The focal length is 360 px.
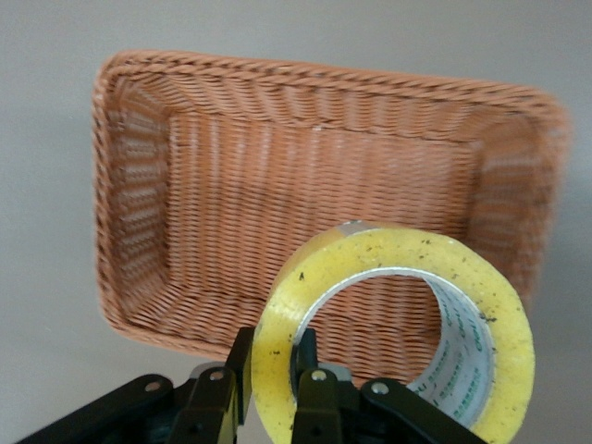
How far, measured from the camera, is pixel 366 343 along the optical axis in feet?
1.07

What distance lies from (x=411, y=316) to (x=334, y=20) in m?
0.27

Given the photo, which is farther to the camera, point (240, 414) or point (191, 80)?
point (191, 80)

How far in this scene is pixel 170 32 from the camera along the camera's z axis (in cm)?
31.9

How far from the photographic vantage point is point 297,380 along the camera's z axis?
0.429 feet

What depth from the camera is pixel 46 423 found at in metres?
0.45

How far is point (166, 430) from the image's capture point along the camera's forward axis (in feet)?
0.35

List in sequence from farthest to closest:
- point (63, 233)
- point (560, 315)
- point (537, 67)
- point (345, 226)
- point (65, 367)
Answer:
point (65, 367) > point (63, 233) > point (560, 315) > point (537, 67) > point (345, 226)

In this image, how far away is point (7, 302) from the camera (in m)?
0.42

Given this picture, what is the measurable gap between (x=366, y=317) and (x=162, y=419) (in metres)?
0.26

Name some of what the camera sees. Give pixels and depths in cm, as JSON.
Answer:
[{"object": "basket", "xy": [324, 73], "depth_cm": 25.0}, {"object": "tape", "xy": [496, 310], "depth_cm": 13.1}]

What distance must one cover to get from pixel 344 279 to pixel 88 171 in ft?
1.10

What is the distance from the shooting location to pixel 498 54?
0.28m

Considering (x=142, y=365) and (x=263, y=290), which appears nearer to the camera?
(x=263, y=290)

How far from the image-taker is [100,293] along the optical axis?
0.32 metres

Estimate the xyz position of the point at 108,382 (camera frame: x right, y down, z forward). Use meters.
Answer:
(-0.223, 0.183, 0.416)

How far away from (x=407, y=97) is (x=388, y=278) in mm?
160

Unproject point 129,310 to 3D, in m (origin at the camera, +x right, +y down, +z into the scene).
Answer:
(-0.157, 0.079, 0.332)
